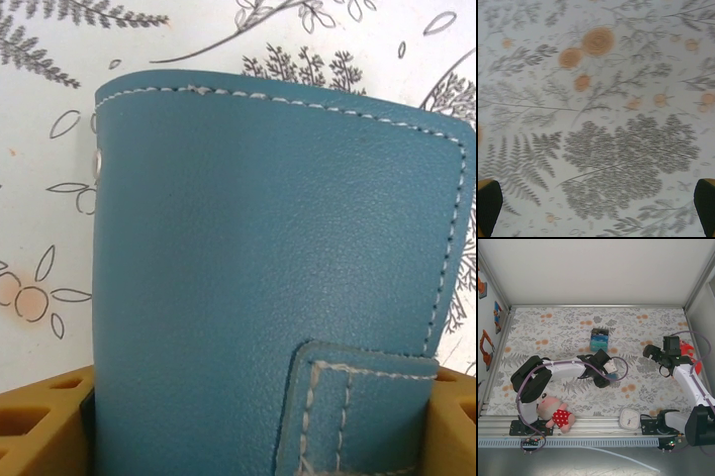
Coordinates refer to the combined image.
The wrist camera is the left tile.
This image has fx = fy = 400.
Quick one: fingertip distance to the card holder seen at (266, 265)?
43 mm
